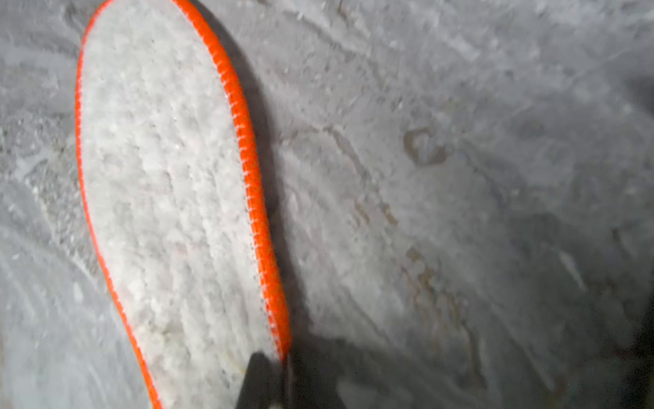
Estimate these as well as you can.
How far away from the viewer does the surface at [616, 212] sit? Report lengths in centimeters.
~10.2 cm
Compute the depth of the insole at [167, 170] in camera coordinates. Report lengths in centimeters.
~10.4 cm
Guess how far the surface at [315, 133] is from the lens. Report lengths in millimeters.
~107 mm
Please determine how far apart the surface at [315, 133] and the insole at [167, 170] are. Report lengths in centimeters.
~5.6 cm
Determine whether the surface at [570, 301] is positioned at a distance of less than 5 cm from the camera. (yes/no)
No
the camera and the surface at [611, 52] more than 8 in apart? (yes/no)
No
